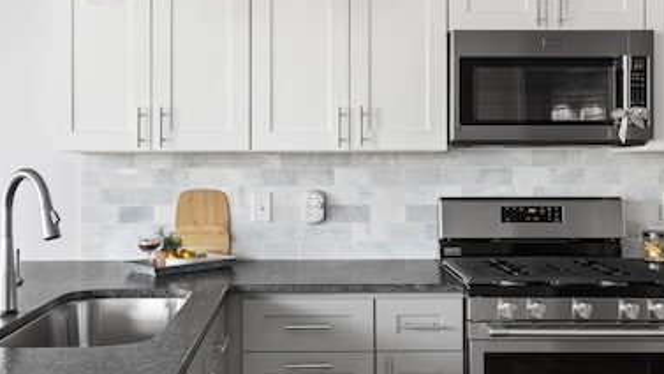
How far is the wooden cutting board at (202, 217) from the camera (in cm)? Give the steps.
Opposite edges: (202, 188), (202, 254)
Physical size ≈ 27.4 cm
Size in pixels = 254 - 188 = 66 px
Focal length ≈ 790 px
Distance = focal length * physical size / size in pixels = 790 * 27.4 / 66 = 328.0 cm
